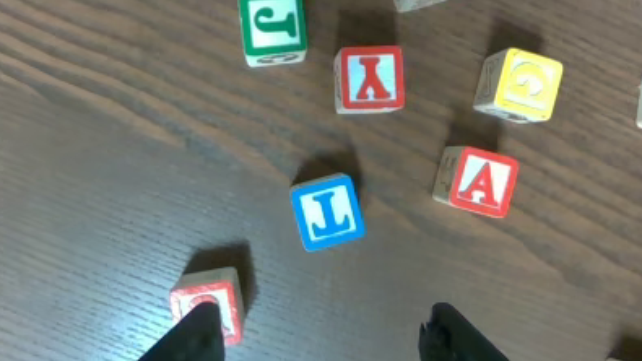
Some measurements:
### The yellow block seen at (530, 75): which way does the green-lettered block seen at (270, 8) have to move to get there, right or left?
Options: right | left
right

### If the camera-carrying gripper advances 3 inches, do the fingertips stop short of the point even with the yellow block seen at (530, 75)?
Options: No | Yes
Yes

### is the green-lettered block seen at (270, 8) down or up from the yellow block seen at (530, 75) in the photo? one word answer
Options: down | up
up

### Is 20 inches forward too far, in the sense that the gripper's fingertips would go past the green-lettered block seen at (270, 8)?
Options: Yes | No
Yes

